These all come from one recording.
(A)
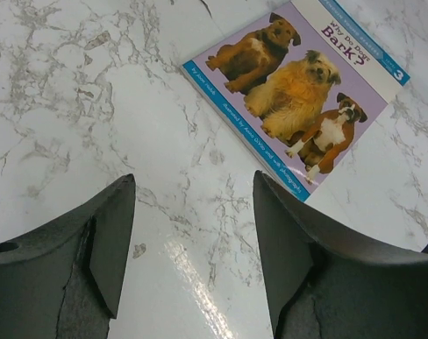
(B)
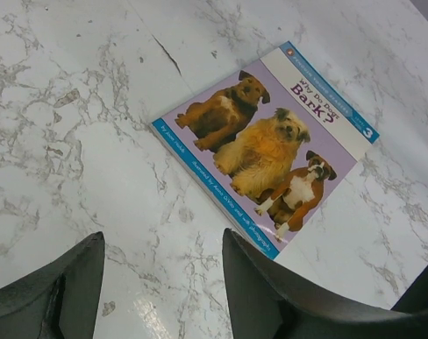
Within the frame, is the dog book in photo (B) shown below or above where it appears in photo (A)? below
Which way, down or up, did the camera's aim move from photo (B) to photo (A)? down
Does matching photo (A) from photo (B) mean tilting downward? yes
